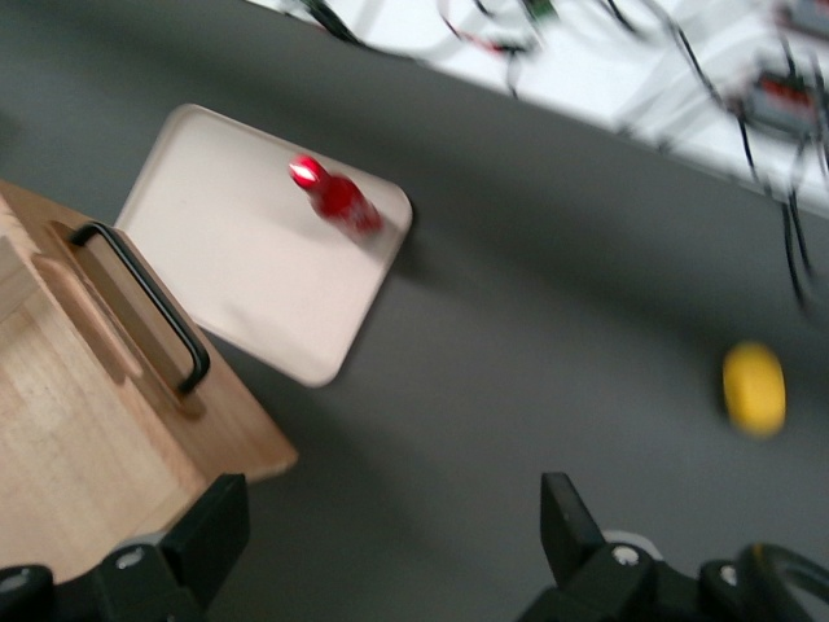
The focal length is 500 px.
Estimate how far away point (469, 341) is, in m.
0.600
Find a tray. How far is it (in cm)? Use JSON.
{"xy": [246, 253], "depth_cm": 65.8}
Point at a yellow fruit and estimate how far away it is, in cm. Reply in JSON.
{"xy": [754, 386], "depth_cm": 50.6}
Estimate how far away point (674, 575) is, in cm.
9.8
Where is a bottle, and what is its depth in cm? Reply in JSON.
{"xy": [334, 195], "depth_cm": 49.7}
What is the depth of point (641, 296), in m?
0.574
